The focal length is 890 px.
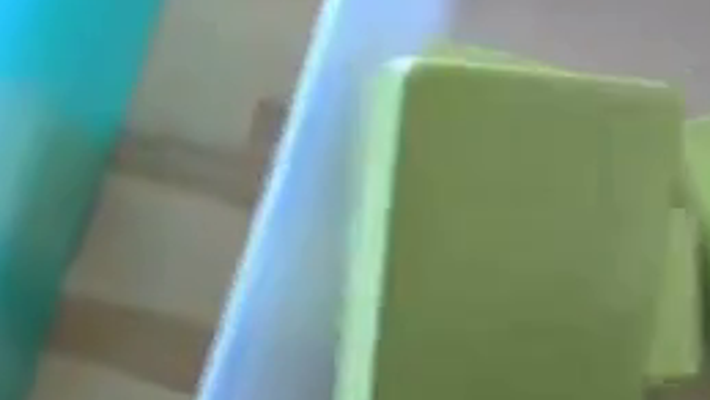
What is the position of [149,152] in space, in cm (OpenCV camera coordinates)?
(-4.9, -1.1, 21.9)

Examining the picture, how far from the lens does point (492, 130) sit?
0.274 ft

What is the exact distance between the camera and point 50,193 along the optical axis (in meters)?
0.198

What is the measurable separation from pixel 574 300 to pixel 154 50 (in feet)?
0.539

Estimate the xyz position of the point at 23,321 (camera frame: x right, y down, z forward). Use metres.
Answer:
(-0.073, 0.027, 0.198)

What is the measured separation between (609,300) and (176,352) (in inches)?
5.45

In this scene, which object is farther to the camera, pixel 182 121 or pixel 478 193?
pixel 182 121

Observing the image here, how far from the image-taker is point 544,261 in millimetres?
84

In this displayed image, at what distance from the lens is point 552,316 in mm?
85

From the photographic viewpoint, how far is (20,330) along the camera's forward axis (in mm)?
197

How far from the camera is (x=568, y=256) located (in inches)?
3.32

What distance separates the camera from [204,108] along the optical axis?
220 mm

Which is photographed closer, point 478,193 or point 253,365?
point 478,193

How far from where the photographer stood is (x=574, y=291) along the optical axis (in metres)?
0.084

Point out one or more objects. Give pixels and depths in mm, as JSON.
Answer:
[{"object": "light green bar", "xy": [508, 335], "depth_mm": 85}]

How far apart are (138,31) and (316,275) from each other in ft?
0.323

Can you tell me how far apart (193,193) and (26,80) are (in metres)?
0.050

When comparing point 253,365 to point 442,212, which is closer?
point 442,212
